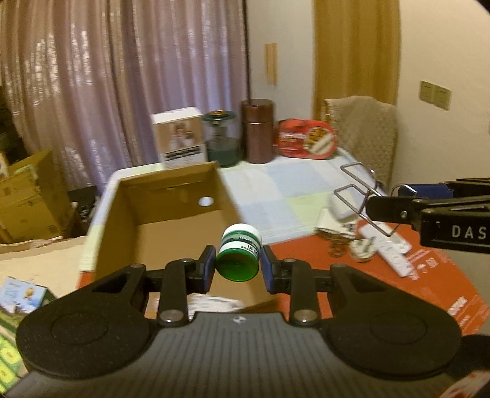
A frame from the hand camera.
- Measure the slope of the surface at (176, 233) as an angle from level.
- 1°
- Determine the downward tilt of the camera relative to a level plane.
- 36°
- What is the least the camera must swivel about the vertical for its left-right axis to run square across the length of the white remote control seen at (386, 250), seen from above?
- 21°
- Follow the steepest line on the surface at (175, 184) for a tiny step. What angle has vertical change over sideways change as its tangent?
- 88°
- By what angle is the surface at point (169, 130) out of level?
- 89°
